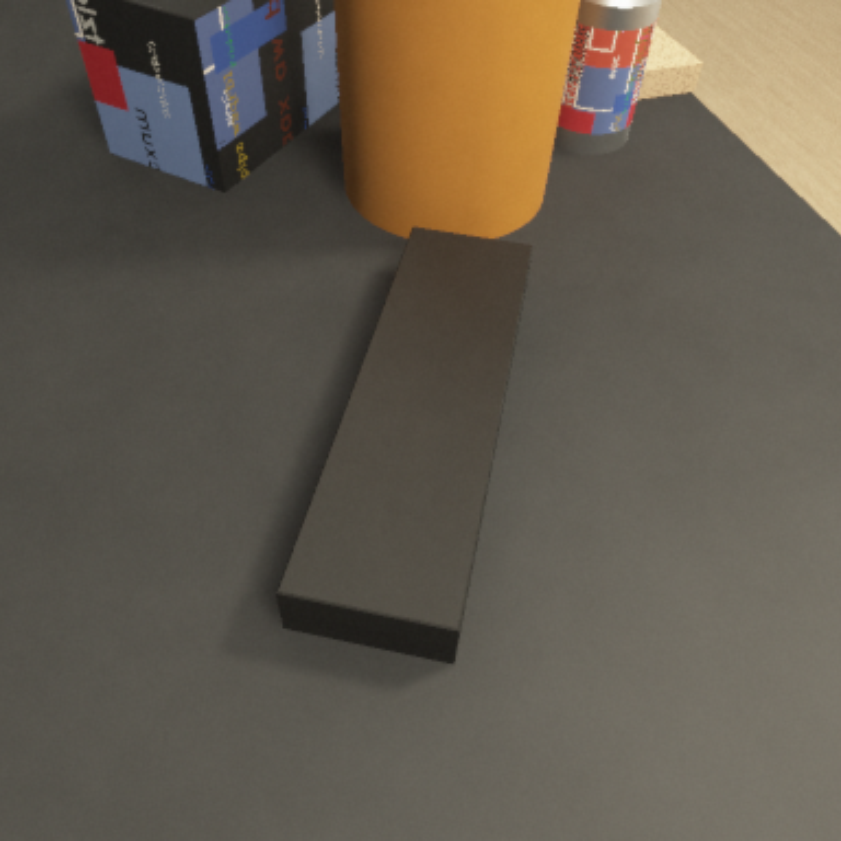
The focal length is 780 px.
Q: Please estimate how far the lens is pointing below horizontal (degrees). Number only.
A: 49
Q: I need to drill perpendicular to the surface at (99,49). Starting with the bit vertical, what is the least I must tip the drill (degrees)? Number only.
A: 90
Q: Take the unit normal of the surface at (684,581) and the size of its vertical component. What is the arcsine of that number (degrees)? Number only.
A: 90
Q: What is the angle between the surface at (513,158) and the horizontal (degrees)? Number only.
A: 89
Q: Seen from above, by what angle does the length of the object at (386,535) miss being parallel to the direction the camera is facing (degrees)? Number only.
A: 10
